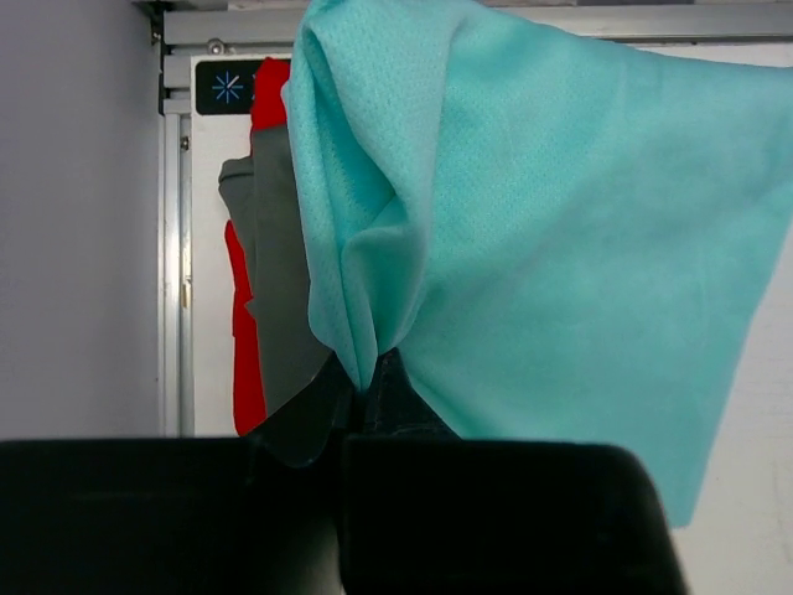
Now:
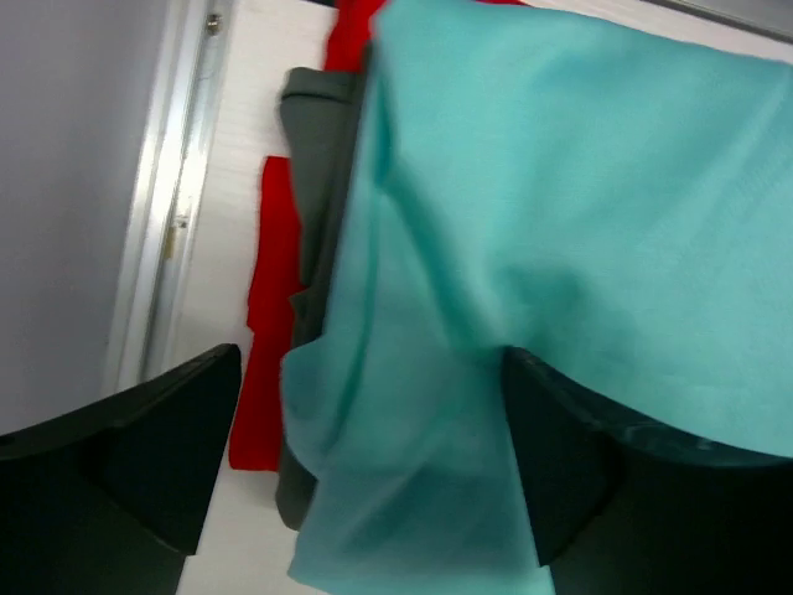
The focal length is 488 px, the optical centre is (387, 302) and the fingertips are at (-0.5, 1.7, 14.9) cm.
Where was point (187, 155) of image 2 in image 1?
[183, 233]
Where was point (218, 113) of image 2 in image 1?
[192, 199]
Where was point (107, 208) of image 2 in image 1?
[141, 286]
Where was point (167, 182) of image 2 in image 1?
[174, 255]
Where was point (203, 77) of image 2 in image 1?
[184, 179]
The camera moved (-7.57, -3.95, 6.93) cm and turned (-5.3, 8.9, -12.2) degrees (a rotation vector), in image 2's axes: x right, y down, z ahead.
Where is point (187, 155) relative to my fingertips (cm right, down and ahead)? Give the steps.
Same point in image 1: (183, 233)
Lens distortion: small
Without the rotation = (183, 233) rotated by (5.3, -8.9, 12.2) degrees = (109, 124)
Parallax in x = 109 - 187 = -78 px
Pixels from centre = 109 - 387 = -278 px
Depth = (focal length * move right - pixels from centre * move ahead) / parallax = (488 * (-7.57) - (-278) * 6.93) / (-78) = (-3694.16 - (-1926.54)) / (-78) = -1767.62 / (-78) = 22.7 cm
Right of the camera = (x - centre x) * depth / focal length = (187 - 387) * 22.7 / 488 = -9.3 cm
Down from the camera = (y - centre y) * depth / focal length = (155 - 302) * 22.7 / 488 = -6.8 cm
From the fingertips = (right, down, depth) - fingertips = (-9.3, -6.8, 22.7) - (-0.5, 1.7, 14.9) = (-8.8, -8.5, 7.8) cm
If I closed now, would that point be between the fingertips? no
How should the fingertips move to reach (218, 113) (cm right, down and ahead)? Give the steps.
Same point in image 1: (192, 199)
Lens distortion: small
Without the rotation = (192, 199) rotated by (5.3, -8.9, 12.2) degrees = (126, 89)
Parallax in x = 126 - 218 = -92 px
Pixels from centre = 126 - 387 = -261 px
Depth = (focal length * move right - pixels from centre * move ahead) / parallax = (488 * (-7.57) - (-261) * 6.93) / (-92) = (-3694.16 - (-1808.73)) / (-92) = -1885.43 / (-92) = 20.5 cm
Right of the camera = (x - centre x) * depth / focal length = (218 - 387) * 20.5 / 488 = -7.1 cm
Down from the camera = (y - centre y) * depth / focal length = (113 - 302) * 20.5 / 488 = -7.9 cm
From the fingertips = (right, down, depth) - fingertips = (-7.1, -7.9, 20.5) - (-0.5, 1.7, 14.9) = (-6.6, -9.6, 5.6) cm
If I closed now, would that point be between the fingertips? no
